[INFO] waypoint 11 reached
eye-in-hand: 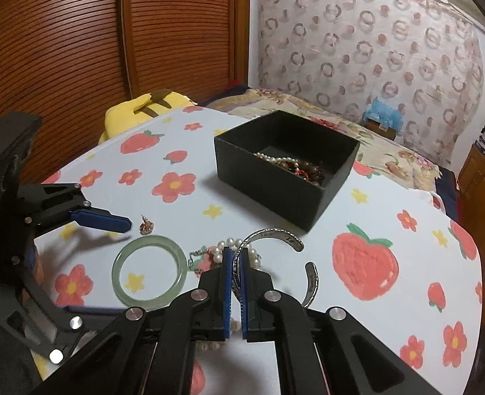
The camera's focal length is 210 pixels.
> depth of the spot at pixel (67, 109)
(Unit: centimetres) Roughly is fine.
56
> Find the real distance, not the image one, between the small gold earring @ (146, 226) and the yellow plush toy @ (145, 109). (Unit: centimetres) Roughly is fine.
61
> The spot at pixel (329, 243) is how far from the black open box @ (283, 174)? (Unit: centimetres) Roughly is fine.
8
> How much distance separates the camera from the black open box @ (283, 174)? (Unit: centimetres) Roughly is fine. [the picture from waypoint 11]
18
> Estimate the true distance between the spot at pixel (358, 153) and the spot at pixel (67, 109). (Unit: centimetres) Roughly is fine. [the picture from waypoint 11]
132
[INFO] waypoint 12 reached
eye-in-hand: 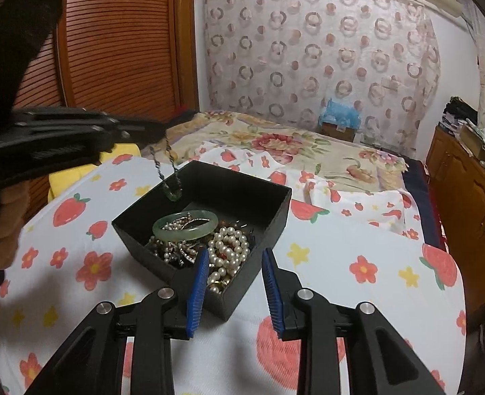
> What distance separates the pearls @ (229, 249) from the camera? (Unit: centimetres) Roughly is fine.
18
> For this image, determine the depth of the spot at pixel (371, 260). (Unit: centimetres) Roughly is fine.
19
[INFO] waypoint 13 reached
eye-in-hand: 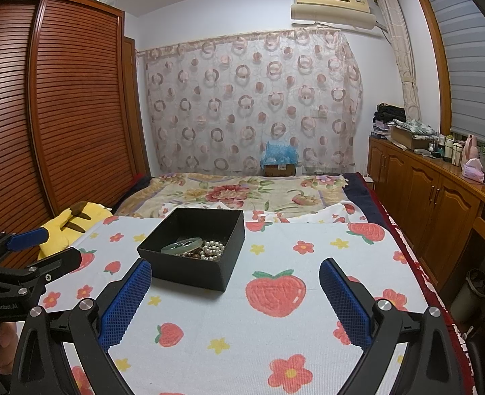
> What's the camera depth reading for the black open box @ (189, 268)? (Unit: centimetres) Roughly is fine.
25
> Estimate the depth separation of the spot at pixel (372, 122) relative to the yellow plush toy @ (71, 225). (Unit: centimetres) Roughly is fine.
122
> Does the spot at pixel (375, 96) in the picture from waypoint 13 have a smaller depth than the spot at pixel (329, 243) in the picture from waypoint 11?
Nope
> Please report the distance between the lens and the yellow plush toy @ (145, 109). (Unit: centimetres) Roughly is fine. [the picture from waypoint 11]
64
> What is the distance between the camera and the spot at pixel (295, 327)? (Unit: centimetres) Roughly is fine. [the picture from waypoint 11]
6
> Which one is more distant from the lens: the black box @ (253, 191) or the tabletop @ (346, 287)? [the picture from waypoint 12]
black box
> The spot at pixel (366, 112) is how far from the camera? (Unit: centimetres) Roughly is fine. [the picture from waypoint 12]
154
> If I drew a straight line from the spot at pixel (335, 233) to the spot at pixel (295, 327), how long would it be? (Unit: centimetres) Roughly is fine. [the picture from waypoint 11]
15
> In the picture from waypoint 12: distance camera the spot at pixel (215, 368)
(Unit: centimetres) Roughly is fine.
12
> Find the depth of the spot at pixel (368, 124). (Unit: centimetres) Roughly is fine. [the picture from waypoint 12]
158
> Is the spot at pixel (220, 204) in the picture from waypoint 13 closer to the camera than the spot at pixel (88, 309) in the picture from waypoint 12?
Nope
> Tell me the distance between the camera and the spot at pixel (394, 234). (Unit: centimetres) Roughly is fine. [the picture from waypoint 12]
22
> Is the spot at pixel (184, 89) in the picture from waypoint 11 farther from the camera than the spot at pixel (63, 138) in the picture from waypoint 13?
Yep
